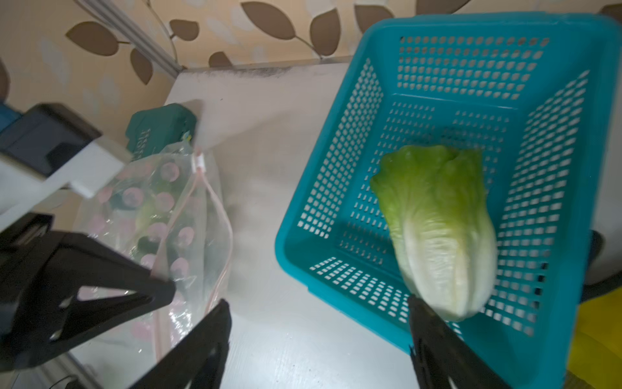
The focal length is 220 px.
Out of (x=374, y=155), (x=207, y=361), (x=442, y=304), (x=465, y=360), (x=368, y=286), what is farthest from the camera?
(x=374, y=155)

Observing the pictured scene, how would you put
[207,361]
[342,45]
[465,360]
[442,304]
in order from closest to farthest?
[465,360]
[207,361]
[442,304]
[342,45]

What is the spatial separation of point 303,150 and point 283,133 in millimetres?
67

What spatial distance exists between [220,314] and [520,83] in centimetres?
40.5

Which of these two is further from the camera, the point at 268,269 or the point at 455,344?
the point at 268,269

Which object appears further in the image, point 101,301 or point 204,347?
point 101,301

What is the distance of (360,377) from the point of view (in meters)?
0.282

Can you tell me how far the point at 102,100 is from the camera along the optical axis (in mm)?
581

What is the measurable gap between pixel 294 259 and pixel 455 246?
0.175m

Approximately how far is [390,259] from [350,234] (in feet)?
0.219

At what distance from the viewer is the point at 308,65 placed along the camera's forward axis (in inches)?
19.40

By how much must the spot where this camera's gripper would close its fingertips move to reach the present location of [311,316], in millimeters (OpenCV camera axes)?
(-8, 125, 231)

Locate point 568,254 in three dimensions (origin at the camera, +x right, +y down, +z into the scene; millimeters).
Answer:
(194, 46, 167)

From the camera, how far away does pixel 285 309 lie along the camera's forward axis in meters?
0.342

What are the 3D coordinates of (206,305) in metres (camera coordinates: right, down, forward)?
(-0.134, 0.131, 0.265)

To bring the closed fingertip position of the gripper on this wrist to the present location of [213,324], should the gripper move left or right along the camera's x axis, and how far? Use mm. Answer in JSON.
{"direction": "left", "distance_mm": 39}

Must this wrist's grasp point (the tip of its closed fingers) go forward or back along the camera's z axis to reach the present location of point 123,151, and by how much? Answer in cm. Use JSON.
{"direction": "forward", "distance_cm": 6.4}

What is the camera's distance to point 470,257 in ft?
0.714

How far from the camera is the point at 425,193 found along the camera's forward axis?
0.237 metres

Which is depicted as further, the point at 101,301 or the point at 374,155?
the point at 374,155

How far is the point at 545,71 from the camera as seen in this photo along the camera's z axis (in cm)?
25.8

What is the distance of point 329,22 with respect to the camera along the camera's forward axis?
16.54 inches

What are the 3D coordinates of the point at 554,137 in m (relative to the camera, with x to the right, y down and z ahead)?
(0.253, -0.053, 0.230)

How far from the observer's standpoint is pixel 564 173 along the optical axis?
200mm

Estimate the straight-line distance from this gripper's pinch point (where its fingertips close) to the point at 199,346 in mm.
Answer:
46

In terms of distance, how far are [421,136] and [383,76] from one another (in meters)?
0.113

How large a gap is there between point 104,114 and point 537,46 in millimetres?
895
